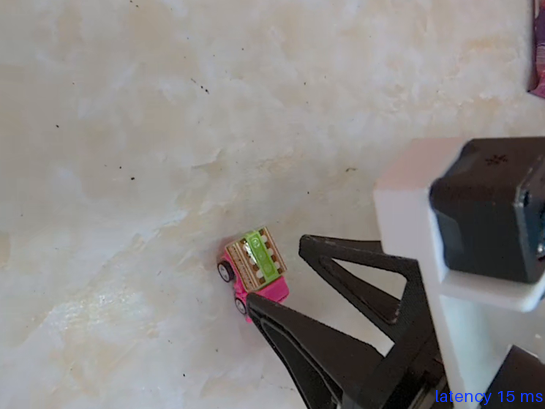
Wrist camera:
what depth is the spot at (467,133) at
44.2 centimeters
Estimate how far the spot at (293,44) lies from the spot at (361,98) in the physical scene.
6.6 centimeters
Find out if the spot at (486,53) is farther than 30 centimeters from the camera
Yep
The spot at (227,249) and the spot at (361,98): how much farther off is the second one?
10.2 centimeters
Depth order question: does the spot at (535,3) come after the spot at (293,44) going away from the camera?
Yep
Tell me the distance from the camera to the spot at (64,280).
26.3 centimeters
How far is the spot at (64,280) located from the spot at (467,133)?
34.4 centimeters
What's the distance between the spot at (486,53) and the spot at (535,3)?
9.0 centimeters
